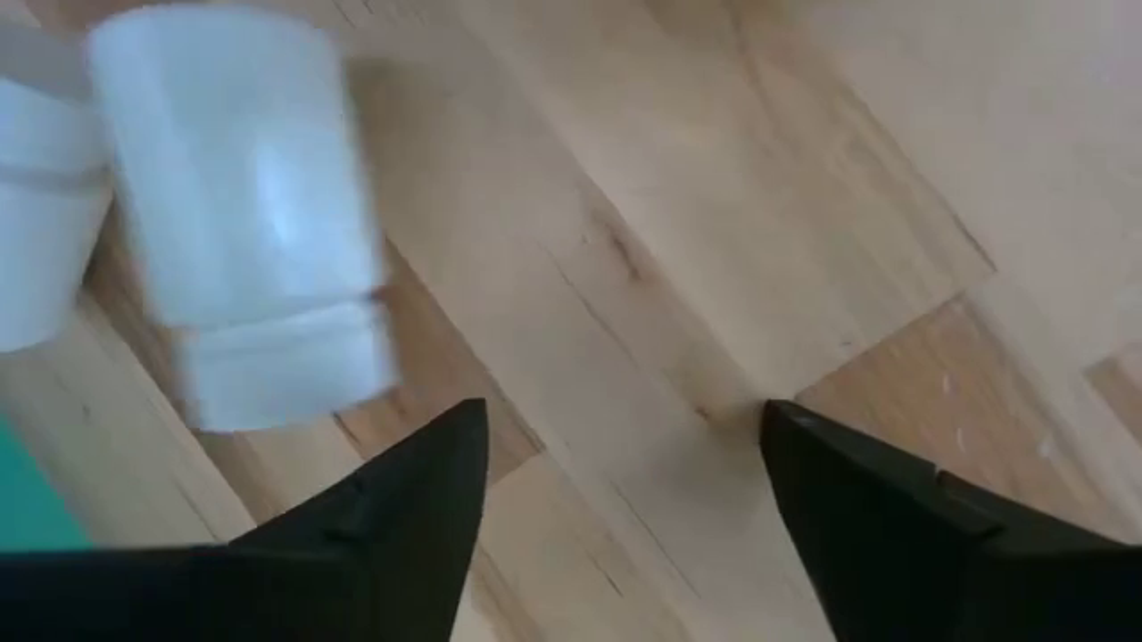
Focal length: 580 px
What's the distance from my viewpoint to the white cap at x=279, y=371? A rough figure will do. Answer: about 4 in
